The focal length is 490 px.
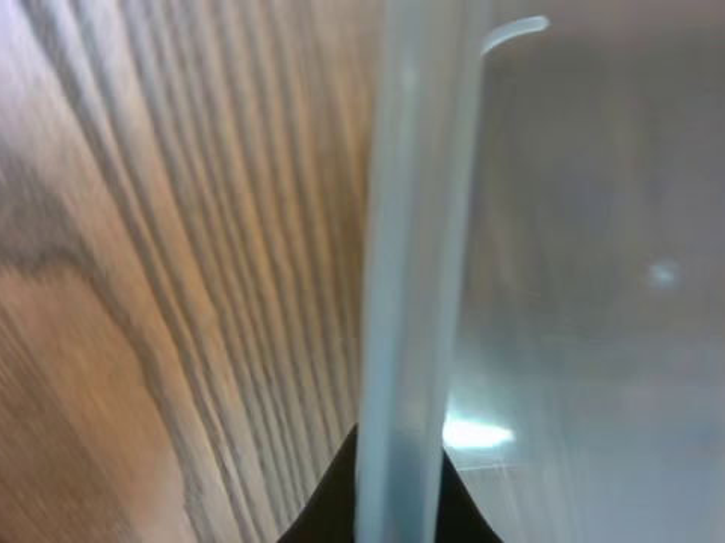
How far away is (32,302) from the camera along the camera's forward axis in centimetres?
19.2

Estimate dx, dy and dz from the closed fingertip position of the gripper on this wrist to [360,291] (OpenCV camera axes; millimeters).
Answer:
(-6, -26, 86)

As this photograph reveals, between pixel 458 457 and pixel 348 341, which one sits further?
pixel 458 457

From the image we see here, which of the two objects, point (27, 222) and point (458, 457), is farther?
point (458, 457)

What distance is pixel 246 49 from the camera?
6.00 inches

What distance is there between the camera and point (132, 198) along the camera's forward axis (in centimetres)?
17.3

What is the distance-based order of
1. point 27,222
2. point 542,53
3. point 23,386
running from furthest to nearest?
point 23,386
point 27,222
point 542,53

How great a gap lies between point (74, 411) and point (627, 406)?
0.230 metres

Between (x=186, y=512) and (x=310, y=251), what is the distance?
0.146 metres

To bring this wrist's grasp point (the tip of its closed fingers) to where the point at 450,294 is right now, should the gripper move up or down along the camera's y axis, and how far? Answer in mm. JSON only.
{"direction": "up", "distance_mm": 25}

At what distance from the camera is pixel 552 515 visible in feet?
0.728

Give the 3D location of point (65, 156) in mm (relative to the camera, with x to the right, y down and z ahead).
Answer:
(-98, -38, 169)

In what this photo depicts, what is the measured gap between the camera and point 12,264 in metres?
0.186

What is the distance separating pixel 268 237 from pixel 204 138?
0.038m

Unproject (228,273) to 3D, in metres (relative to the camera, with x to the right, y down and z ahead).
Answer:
(-0.048, 0.001, 0.182)

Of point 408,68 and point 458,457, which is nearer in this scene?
point 408,68

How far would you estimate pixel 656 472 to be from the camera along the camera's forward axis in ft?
0.686

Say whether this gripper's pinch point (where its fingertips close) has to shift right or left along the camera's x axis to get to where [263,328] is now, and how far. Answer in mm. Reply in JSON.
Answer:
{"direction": "left", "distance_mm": 43}

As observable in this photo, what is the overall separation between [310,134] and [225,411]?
0.119m

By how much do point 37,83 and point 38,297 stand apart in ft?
0.255

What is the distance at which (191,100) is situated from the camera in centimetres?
15.9

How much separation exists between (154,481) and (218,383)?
0.065 metres

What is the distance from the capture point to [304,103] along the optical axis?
0.516 feet

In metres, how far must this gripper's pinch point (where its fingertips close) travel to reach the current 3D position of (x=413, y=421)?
0.112

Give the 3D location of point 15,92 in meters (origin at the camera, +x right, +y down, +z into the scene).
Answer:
(-0.109, -0.057, 0.162)

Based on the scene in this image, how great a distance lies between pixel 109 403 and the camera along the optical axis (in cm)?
20.9

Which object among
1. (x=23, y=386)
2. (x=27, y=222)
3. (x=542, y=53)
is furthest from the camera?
(x=23, y=386)
